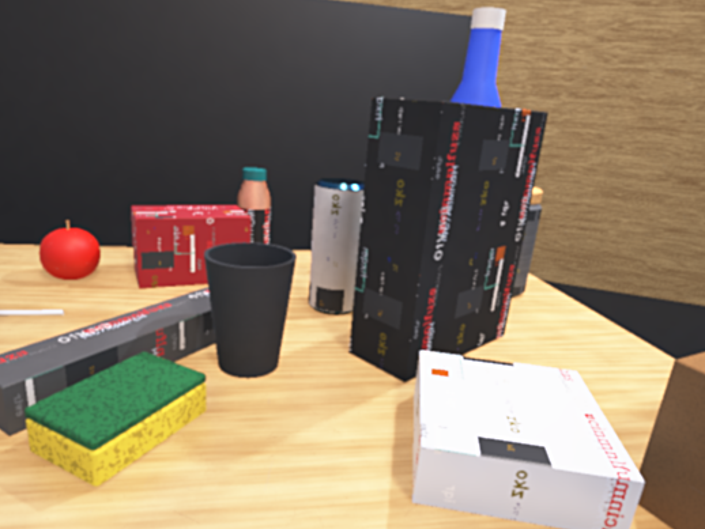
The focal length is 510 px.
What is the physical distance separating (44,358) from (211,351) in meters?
0.131

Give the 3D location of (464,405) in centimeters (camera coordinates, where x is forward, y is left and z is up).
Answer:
(30.8, -6.8, -8.5)

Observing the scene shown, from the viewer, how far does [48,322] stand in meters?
0.449

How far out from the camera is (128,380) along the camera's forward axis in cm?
31.6

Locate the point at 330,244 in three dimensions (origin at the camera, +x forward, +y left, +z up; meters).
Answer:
(0.500, 0.022, 0.020)

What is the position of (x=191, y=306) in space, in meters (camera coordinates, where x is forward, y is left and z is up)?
(0.426, 0.136, -0.036)

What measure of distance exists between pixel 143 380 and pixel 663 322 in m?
2.596

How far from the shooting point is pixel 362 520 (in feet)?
0.862

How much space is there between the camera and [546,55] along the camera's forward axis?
2600 mm

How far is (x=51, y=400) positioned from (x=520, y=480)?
26.5 centimetres

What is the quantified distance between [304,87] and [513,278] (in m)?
0.575

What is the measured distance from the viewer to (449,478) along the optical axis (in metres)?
0.270

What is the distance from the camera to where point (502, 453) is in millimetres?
267

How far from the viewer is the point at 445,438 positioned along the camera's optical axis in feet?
0.901

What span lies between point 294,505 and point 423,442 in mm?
77

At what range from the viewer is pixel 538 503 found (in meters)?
0.268

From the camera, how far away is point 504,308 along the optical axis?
49.3cm
